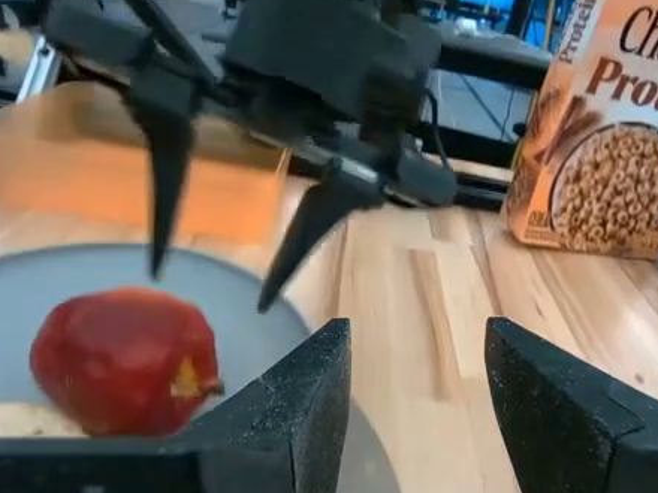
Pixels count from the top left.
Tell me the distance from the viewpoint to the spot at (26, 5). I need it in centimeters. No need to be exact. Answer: 265cm
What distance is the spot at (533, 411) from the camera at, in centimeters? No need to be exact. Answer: 8cm
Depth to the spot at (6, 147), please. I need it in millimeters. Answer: 423mm
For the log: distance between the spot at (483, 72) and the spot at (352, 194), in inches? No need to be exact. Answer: 36in
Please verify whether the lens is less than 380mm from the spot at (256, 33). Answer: Yes
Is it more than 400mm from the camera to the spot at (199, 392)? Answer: No
